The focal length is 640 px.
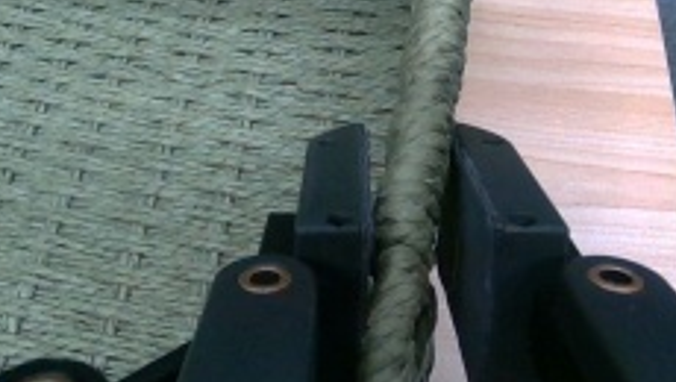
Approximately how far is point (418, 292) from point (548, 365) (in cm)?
1.7

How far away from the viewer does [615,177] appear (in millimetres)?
213

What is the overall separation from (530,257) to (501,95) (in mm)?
164

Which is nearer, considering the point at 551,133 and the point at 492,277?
the point at 492,277

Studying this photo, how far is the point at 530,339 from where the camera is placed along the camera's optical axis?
0.080 metres

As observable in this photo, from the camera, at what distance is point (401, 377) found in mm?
76

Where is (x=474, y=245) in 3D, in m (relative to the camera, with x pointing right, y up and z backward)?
(0.018, -0.007, -0.083)

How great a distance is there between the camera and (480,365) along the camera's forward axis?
0.274ft

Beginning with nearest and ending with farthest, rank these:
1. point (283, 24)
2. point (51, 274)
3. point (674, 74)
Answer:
point (51, 274) → point (283, 24) → point (674, 74)

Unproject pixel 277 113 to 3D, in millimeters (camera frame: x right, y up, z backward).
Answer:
(-21, 28, -224)

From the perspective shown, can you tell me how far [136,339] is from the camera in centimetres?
18.6

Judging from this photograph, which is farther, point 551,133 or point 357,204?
point 551,133

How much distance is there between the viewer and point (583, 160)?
0.711 feet

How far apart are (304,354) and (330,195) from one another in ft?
0.089

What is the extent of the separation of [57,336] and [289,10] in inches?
5.56

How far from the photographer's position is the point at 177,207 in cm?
20.7

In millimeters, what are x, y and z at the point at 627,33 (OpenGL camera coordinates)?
(112, 61, -244)

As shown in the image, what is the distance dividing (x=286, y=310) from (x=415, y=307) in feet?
0.067

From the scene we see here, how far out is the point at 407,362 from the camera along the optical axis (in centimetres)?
7.7

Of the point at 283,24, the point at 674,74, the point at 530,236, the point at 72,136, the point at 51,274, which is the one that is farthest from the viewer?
the point at 674,74

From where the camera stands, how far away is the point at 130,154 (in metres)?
0.217

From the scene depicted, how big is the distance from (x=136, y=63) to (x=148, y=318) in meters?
0.099

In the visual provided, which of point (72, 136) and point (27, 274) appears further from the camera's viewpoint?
point (72, 136)
